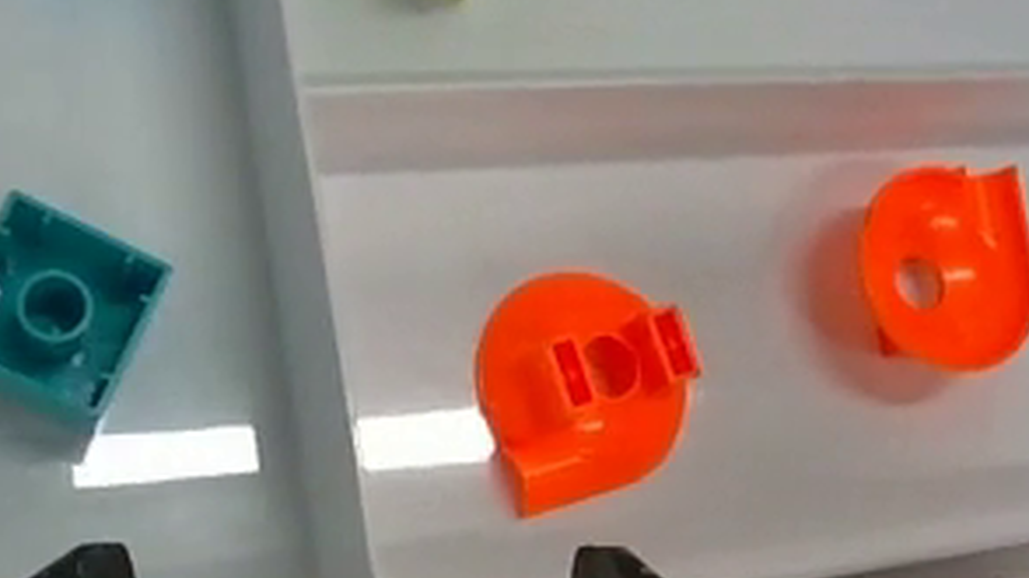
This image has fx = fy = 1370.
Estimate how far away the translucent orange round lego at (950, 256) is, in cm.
31.5
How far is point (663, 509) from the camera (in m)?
0.290
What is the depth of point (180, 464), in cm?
26.3
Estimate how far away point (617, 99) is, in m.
0.280
